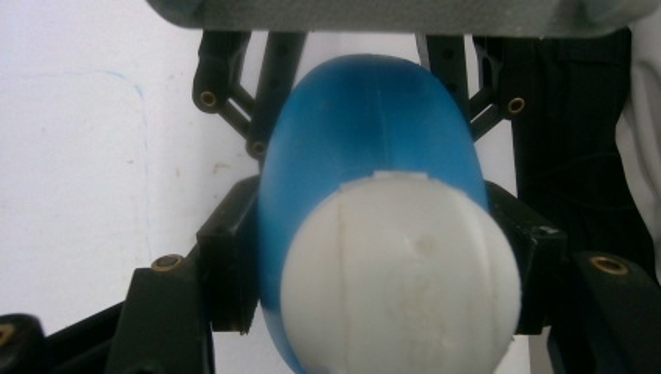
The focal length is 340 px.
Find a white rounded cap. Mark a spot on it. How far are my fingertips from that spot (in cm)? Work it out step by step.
Where the fingertips would meet: pixel (361, 206), depth: about 11.2 cm
White rounded cap: pixel (399, 295), depth: about 5.5 cm
Ahead = object depth - fingertip depth = 5.5 - 11.2 = -5.7 cm
Right of the fingertips: about 0.1 cm
Down from the fingertips: about 1.1 cm
Straight-line distance = sqrt(ahead^2 + right^2 + down^2) = sqrt((-5.7)^2 + 0.1^2 + 1.1^2) = 5.8 cm
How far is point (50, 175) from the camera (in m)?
0.266
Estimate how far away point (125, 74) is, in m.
0.272
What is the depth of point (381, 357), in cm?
5.5
